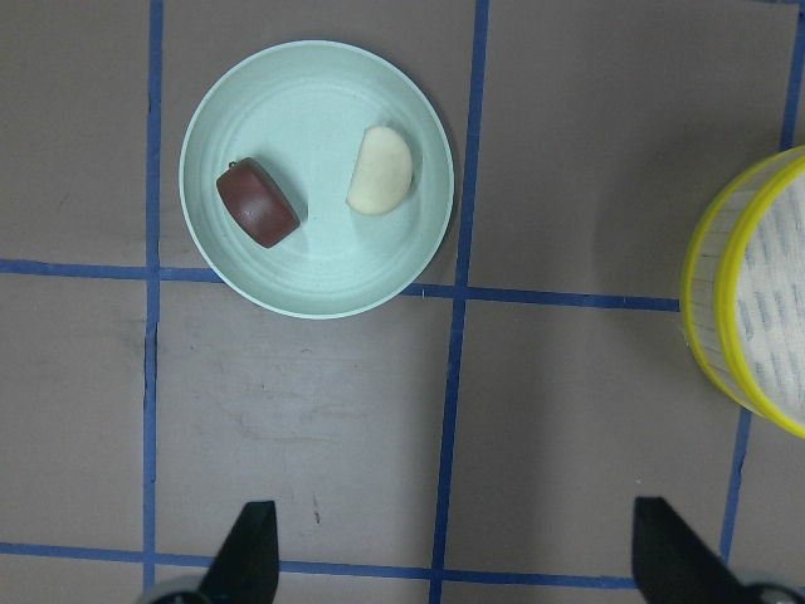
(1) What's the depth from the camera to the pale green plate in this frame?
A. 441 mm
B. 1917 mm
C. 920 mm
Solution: A
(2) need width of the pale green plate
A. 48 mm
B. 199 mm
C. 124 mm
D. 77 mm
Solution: B
